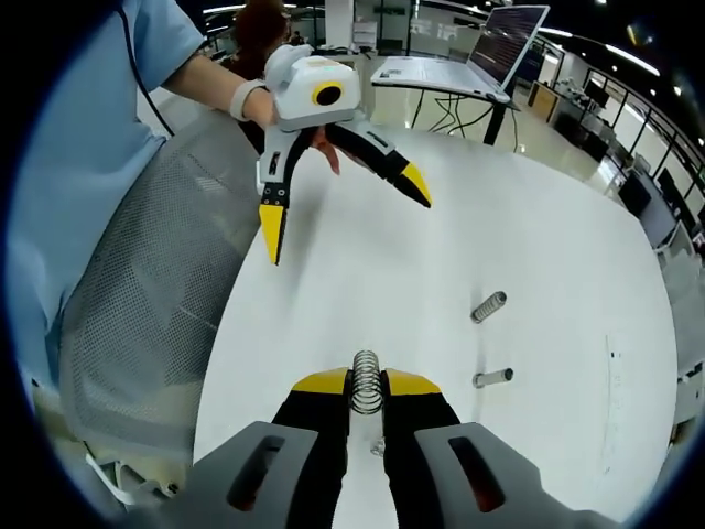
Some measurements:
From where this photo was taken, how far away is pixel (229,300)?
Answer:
9.8 inches
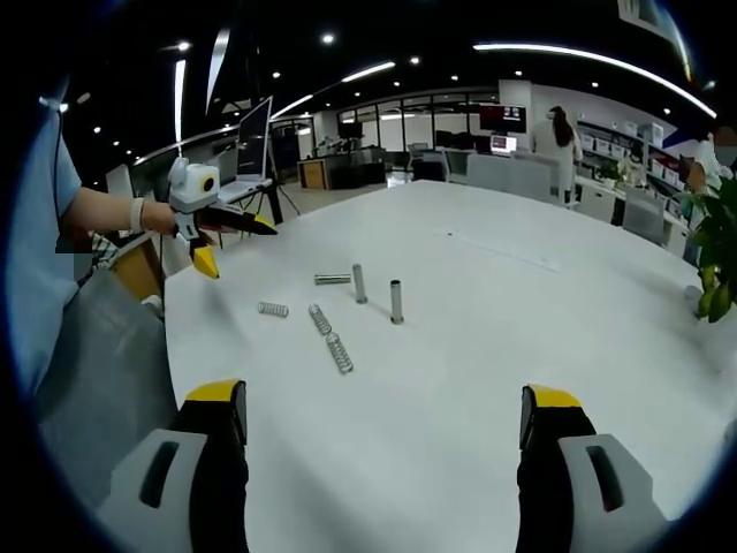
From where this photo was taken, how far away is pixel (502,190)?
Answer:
41.0 inches
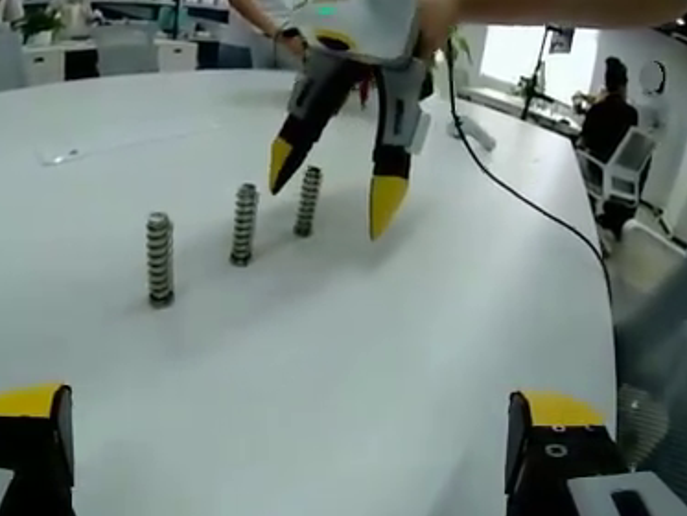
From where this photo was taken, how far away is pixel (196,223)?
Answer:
12.0 inches
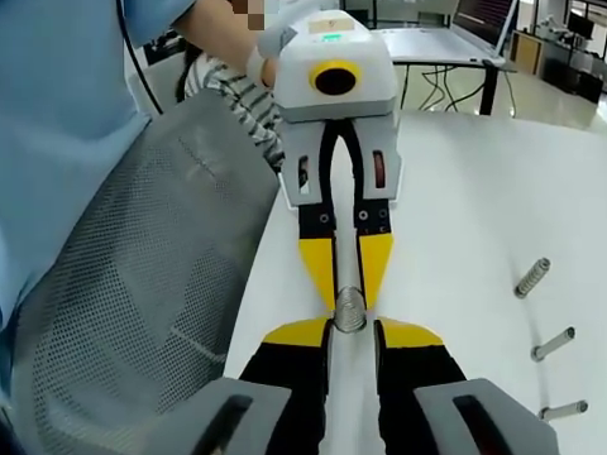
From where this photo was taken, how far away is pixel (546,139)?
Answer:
14.6 inches
